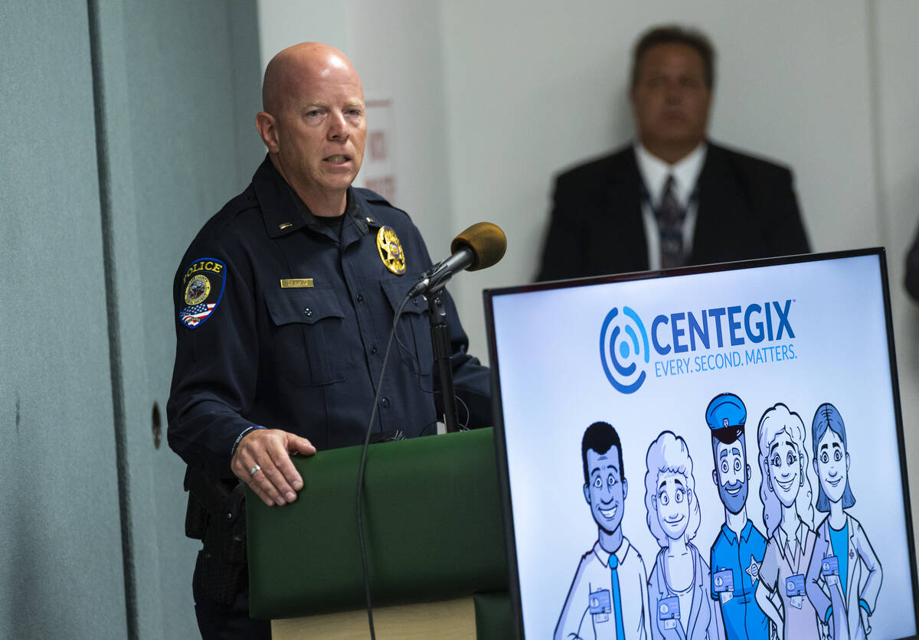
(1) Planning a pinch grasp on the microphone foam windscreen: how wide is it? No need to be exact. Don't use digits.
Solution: Seven centimetres
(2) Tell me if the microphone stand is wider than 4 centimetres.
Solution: No
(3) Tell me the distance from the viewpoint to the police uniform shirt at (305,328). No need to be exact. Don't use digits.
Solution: Two hundred sixty-two centimetres
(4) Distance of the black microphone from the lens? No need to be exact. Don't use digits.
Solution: Two hundred twenty-seven centimetres
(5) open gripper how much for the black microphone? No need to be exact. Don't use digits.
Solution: Six centimetres
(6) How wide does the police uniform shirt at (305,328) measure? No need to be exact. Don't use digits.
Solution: Fifty centimetres
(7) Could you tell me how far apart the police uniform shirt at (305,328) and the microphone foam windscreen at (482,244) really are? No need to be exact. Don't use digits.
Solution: Forty-seven centimetres
